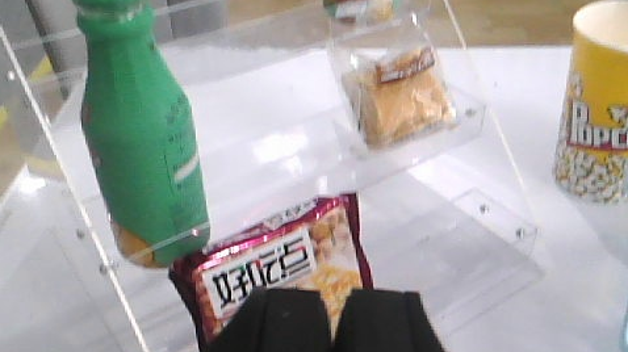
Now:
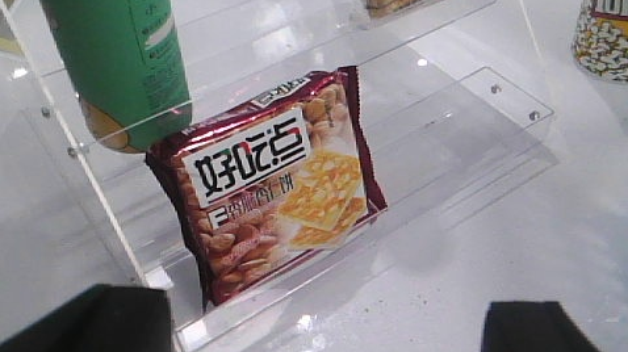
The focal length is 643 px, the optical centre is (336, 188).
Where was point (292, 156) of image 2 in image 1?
[299, 271]
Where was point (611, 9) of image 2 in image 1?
[584, 140]
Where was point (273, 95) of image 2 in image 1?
[283, 218]
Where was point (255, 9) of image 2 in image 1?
[266, 138]
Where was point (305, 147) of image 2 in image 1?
[311, 263]
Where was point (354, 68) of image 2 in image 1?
[354, 195]
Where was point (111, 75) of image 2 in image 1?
[143, 202]
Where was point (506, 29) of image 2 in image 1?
[493, 154]
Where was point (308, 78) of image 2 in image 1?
[313, 203]
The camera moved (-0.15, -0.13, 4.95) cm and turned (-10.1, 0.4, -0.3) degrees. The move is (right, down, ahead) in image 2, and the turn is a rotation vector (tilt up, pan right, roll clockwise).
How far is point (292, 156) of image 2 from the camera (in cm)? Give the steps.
In image 1: (299, 271)
Lens distortion: small
Corrected for the turn = (299, 271) rotated by (10.1, -0.4, 0.3) degrees = (295, 157)
Parallax in x = 295 - 292 = 3 px, too small to triangulate
Depth ≈ 40.2 cm
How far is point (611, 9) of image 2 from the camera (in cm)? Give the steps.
In image 1: (584, 140)
Lens distortion: small
Corrected for the turn = (584, 140) rotated by (10.1, -0.4, 0.3) degrees = (587, 25)
Parallax in x = 587 - 611 = -24 px
Pixels from centre = 587 - 336 = 251 px
Depth = (focal length · move right - pixels from centre · move ahead) / parallax = (643 · (-0.15) - 251 · 4.95) / (-24) = (-96.45 - 1242.45) / (-24) = -1338.9 / (-24) = 55.8 cm
